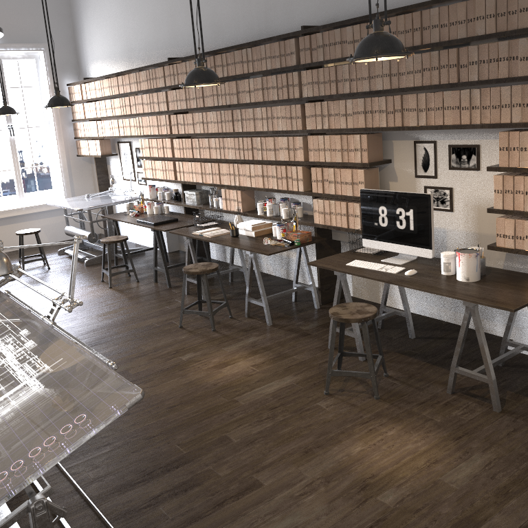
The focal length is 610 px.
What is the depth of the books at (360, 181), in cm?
495.7
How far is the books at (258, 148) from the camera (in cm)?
595.3
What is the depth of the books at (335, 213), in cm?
524.1
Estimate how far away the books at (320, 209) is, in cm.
540.6
